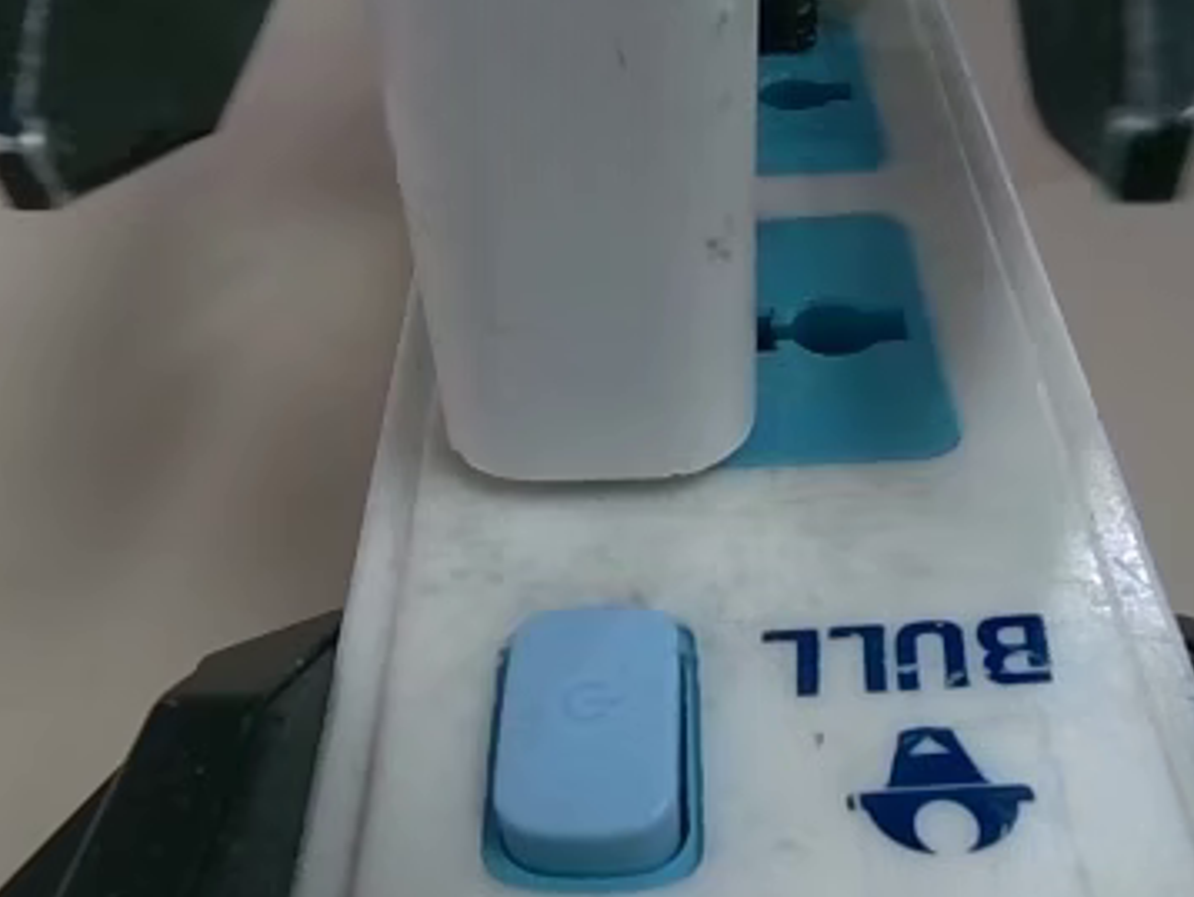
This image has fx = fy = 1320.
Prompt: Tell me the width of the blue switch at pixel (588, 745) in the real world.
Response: around 13 millimetres

